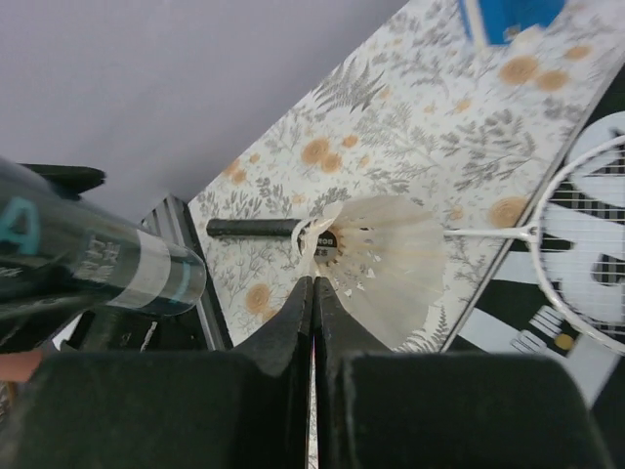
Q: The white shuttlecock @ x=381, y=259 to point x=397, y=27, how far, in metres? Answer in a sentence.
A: A string stretched from the white shuttlecock @ x=381, y=259 to point x=397, y=27 would measure 0.506 metres.
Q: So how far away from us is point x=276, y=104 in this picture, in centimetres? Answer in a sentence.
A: Seen from the camera, point x=276, y=104 lies at a depth of 65.4 centimetres.
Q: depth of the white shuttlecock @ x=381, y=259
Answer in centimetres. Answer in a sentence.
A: The white shuttlecock @ x=381, y=259 lies at roughly 18.3 centimetres from the camera.
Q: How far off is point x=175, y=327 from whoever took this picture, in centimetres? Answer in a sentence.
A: The camera is separated from point x=175, y=327 by 46.5 centimetres.
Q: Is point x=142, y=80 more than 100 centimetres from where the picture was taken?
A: no
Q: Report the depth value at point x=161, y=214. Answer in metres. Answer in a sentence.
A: Point x=161, y=214 lies at roughly 0.684 metres from the camera.
